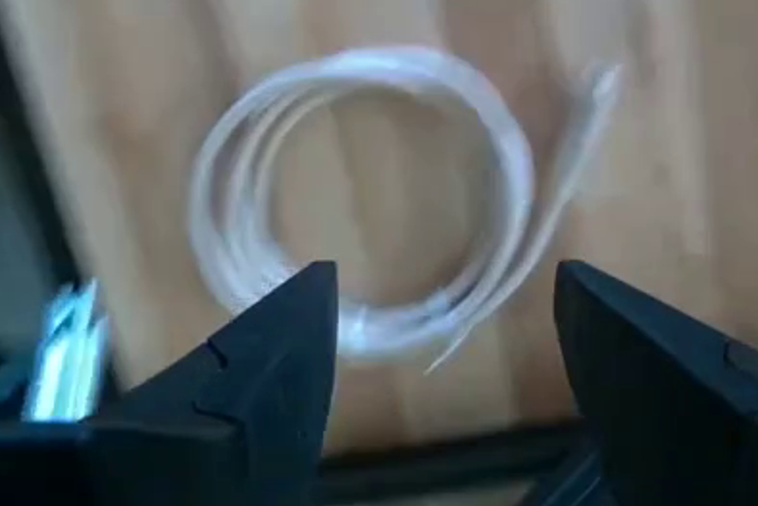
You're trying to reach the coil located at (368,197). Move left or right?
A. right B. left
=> B
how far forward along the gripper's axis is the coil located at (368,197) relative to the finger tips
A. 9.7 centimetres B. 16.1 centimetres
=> B
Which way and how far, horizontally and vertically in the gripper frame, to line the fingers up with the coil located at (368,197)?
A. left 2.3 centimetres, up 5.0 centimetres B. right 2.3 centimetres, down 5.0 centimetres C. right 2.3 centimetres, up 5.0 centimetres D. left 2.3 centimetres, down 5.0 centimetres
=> D
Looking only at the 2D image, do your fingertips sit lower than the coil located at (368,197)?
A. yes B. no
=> A
